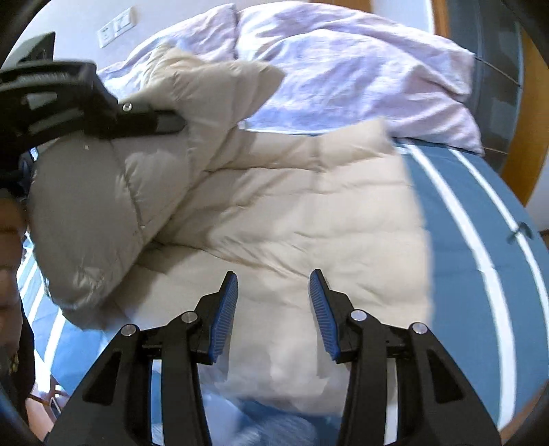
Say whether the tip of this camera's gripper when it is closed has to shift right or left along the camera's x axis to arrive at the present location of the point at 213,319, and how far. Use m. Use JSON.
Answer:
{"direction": "left", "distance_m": 0.025}

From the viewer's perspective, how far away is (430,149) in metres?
0.317

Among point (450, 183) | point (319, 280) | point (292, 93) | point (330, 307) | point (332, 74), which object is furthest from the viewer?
point (292, 93)

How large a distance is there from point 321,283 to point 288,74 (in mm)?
377

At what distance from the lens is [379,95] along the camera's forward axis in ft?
0.949

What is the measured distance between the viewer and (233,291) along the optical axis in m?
0.105

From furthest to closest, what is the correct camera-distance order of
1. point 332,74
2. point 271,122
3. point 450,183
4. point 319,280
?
point 271,122
point 332,74
point 450,183
point 319,280

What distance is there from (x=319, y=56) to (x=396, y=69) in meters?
0.139

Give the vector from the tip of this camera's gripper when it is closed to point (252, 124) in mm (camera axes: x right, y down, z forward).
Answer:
(-45, -240, 273)

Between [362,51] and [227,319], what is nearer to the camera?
[227,319]

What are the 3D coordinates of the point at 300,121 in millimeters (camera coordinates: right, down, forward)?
(50, -194, 370)

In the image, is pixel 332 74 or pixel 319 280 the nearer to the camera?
pixel 319 280

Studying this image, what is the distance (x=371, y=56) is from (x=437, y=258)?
338mm

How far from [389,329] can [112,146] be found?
0.535 feet

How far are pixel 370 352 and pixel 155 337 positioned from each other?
0.255 ft

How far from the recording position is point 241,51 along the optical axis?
0.320 metres

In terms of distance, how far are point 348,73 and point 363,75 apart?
0.028 m

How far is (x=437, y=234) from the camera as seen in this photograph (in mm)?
187

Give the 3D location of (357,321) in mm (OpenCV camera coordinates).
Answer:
(32, 37, 70)

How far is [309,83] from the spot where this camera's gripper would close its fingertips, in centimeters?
35.1

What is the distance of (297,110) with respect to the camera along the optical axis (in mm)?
358

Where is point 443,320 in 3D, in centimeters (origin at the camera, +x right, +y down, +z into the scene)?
(14.8, 8.5, 12.5)

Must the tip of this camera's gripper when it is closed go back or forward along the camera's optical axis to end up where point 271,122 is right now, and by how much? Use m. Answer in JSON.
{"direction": "forward", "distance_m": 0.260}

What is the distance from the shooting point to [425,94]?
0.264m

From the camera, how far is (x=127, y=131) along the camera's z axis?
0.299ft

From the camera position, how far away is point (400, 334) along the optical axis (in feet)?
0.212

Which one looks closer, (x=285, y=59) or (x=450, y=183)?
(x=450, y=183)
